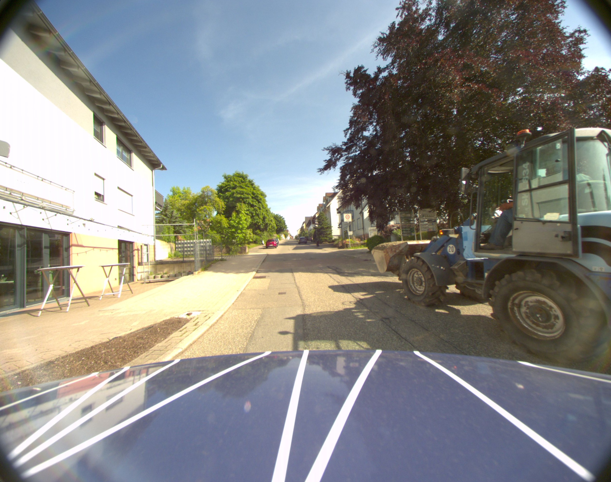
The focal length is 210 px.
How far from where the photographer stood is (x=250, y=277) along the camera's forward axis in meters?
9.24

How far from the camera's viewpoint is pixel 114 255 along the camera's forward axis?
36.1 feet

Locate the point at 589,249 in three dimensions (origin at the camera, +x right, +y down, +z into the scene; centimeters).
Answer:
(268, 6, 204)

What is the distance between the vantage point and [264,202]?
32.0 meters

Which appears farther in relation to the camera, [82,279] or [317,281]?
[82,279]

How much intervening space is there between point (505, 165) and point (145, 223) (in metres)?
18.2

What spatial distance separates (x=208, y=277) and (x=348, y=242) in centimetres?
1700

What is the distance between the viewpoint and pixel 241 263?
14.1 metres

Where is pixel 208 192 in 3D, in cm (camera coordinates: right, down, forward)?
(-1094, -563, 2386)

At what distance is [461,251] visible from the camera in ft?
13.2

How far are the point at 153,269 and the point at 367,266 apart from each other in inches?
512

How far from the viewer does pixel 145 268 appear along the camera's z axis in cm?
1338

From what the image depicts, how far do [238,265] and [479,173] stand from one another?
12584mm

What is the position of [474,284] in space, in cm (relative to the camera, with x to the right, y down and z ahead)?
(287, 70, 367)

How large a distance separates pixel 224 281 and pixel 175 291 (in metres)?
1.84

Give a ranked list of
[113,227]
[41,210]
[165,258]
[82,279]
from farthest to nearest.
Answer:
[165,258], [113,227], [82,279], [41,210]

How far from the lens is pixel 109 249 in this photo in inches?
414

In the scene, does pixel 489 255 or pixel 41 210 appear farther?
pixel 41 210

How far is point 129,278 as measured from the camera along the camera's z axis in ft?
41.8

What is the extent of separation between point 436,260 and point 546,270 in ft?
7.04

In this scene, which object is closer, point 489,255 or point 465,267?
point 489,255

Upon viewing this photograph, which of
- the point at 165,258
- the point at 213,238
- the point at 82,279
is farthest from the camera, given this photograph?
the point at 213,238

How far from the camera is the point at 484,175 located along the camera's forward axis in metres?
3.20
